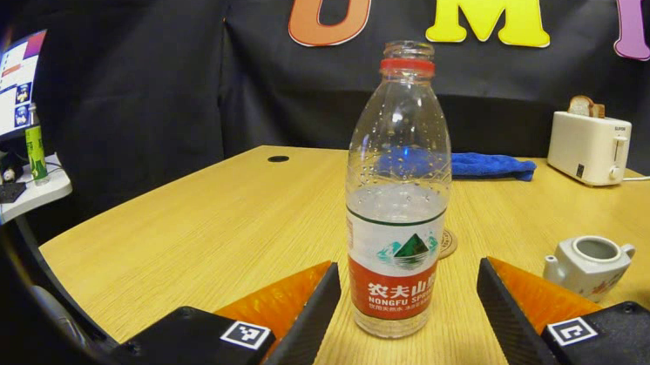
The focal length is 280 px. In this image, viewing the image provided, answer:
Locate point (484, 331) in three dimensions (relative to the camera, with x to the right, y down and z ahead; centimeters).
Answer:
(10.9, 13.8, 16.3)

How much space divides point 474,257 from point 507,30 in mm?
676

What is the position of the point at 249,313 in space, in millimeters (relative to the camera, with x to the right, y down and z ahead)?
(-36, 62, 104)

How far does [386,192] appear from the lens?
13.1cm

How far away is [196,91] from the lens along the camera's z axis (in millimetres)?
843

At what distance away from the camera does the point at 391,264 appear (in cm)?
14.3

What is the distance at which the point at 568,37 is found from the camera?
0.428 metres

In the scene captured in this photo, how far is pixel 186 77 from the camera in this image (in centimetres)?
80.1

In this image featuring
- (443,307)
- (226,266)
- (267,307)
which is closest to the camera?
(267,307)

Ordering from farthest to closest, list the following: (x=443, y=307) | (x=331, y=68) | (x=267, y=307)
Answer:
(x=331, y=68), (x=443, y=307), (x=267, y=307)

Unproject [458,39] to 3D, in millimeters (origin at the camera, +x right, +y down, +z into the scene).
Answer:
(329, -431, 580)

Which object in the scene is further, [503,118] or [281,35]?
[281,35]

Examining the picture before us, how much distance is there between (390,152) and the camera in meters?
0.126

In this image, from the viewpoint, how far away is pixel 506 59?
541 millimetres

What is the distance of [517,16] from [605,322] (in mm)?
812

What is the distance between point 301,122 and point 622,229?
85.5 centimetres

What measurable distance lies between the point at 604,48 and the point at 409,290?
87.2 centimetres

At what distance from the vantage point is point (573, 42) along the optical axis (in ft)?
1.395

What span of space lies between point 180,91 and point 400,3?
0.753 metres

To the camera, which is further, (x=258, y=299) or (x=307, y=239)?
(x=307, y=239)

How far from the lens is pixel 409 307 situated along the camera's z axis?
0.515ft

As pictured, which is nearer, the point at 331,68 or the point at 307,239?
the point at 307,239

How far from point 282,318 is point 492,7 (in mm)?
837
